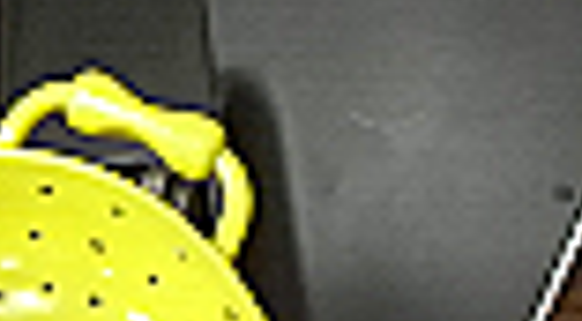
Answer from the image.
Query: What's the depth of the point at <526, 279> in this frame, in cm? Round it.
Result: 37
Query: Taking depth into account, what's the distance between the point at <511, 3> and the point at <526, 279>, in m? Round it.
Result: 0.15
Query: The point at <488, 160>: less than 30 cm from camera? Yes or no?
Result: No.
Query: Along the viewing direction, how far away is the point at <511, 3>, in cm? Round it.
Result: 40
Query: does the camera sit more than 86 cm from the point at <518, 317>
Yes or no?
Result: No.
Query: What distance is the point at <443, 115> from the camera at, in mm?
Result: 395
